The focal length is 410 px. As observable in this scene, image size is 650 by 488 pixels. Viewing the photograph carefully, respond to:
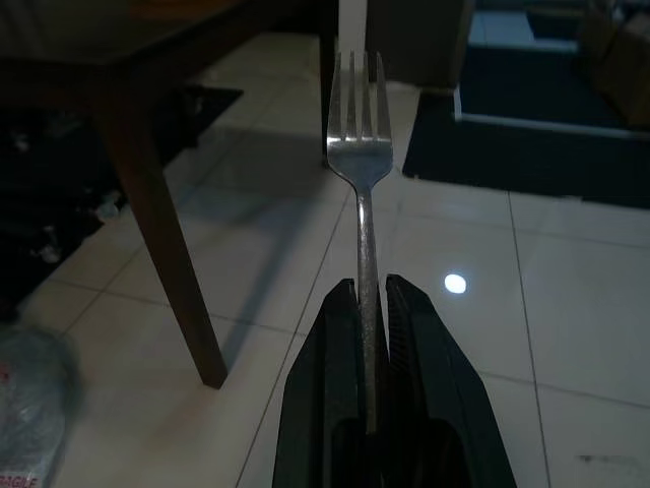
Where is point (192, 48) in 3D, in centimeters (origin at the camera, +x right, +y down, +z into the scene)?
(-18.3, -26.4, 56.5)

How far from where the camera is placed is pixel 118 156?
0.497 m

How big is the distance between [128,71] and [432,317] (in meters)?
0.487

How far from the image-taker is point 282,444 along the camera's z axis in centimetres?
6.7

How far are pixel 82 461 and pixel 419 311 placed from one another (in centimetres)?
91.3

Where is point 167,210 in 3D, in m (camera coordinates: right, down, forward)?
(-0.224, -0.041, 0.582)

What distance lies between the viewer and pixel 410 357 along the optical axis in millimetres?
75

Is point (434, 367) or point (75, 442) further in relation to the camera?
point (75, 442)

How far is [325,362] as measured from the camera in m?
0.075

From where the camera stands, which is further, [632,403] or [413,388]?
[632,403]

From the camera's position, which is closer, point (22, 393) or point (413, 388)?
point (413, 388)

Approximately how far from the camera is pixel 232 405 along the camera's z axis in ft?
2.761

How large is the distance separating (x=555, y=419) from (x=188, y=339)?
0.740 meters

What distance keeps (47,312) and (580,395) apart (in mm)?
1251

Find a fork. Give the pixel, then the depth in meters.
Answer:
[355,153], 0.135 meters

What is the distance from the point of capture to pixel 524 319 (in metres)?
1.013

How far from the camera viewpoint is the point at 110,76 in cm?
43.3

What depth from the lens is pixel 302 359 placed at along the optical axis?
0.267 feet
